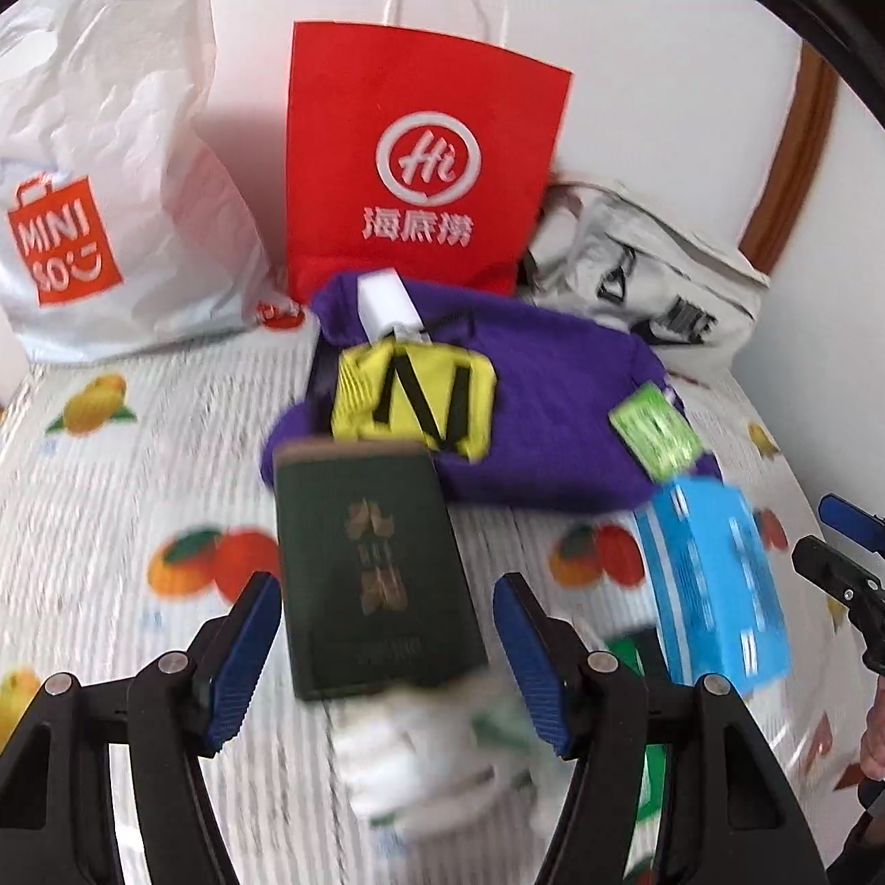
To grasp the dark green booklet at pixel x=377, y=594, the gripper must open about 8 cm.
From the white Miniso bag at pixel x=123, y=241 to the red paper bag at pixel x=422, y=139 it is 23 cm.
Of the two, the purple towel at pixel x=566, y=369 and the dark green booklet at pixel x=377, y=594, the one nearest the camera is the dark green booklet.
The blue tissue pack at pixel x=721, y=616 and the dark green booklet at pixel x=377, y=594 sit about 21 cm from each other.
